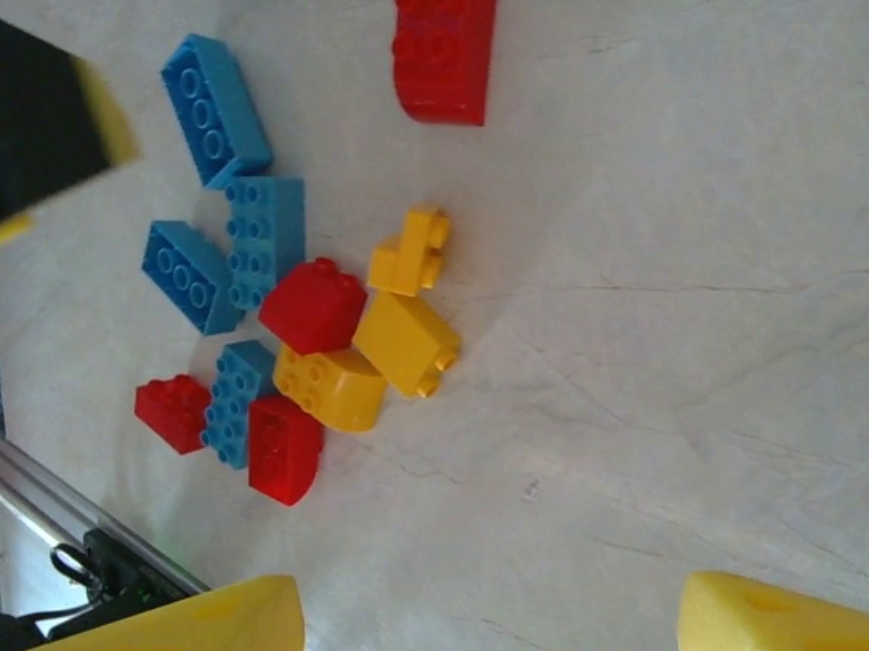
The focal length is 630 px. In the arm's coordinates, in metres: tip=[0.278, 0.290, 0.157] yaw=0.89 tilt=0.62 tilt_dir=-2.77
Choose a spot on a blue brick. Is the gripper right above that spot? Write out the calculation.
Blue brick: at (202, 77)
Where the gripper would land: (713, 410)
Gap right in the image ≈ -0.231 m
Gap up in the image ≈ 0.140 m
Image right, in the arm's axes = (cos(yaw), sin(yaw)) = (cos(0.89), sin(0.89)) = (0.629, 0.777)
Image up, in the arm's axes = (-sin(yaw), cos(yaw)) = (-0.777, 0.629)
Move = gap right × image right + gap up × image up = -0.231 × (0.629, 0.777) + 0.140 × (-0.777, 0.629) = (-0.254, -0.091) m
New position = tip + move = (0.278, 0.290) + (-0.254, -0.091) = (0.024, 0.199) m
Length of the move = √((-0.254)² + (-0.091)²) = 0.270 m
Lined up (within 0.02 m)? 0.270 ≥ 0.02, so no
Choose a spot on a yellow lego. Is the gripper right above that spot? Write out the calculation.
Yellow lego: at (334, 387)
Where the gripper would land: (713, 410)
Gap right in the image ≈ -0.162 m
Gap up in the image ≈ -0.004 m
Image right, in the arm's axes = (cos(yaw), sin(yaw)) = (cos(0.89), sin(0.89)) = (0.629, 0.777)
Image up, in the arm's axes = (-sin(yaw), cos(yaw)) = (-0.777, 0.629)
Move = gap right × image right + gap up × image up = -0.162 × (0.629, 0.777) + (-0.004) × (-0.777, 0.629) = (-0.099, -0.128) m
New position = tip + move = (0.278, 0.290) + (-0.099, -0.128) = (0.179, 0.162) m
Length of the move = √((-0.099)² + (-0.128)²) = 0.162 m
Lined up (within 0.02 m)? 0.162 ≥ 0.02, so no
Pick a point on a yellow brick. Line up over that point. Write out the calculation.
Yellow brick: at (406, 263)
Where the gripper would land: (713, 410)
Gap right in the image ≈ -0.107 m
Gap up in the image ≈ 0.051 m
Image right, in the arm's axes = (cos(yaw), sin(yaw)) = (cos(0.89), sin(0.89)) = (0.629, 0.777)
Image up, in the arm's axes = (-sin(yaw), cos(yaw)) = (-0.777, 0.629)
Move = gap right × image right + gap up × image up = -0.107 × (0.629, 0.777) + 0.051 × (-0.777, 0.629) = (-0.107, -0.051) m
New position = tip + move = (0.278, 0.290) + (-0.107, -0.051) = (0.171, 0.239) m
Length of the move = √((-0.107)² + (-0.051)²) = 0.119 m
Lined up already (within 0.02 m)? 0.119 ≥ 0.02, so no
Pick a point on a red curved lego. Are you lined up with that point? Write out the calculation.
Red curved lego: at (444, 18)
Where the gripper would land: (713, 410)
Gap right in the image ≈ -0.090 m
Gap up in the image ≈ 0.135 m
Image right, in the arm's axes = (cos(yaw), sin(yaw)) = (cos(0.89), sin(0.89)) = (0.629, 0.777)
Image up, in the arm's axes = (-sin(yaw), cos(yaw)) = (-0.777, 0.629)
Move = gap right × image right + gap up × image up = -0.090 × (0.629, 0.777) + 0.135 × (-0.777, 0.629) = (-0.162, 0.015) m
New position = tip + move = (0.278, 0.290) + (-0.162, 0.015) = (0.116, 0.305) m
Length of the move = √((-0.162)² + 0.015²) = 0.163 m
Lined up (within 0.02 m)? 0.163 ≥ 0.02, so no
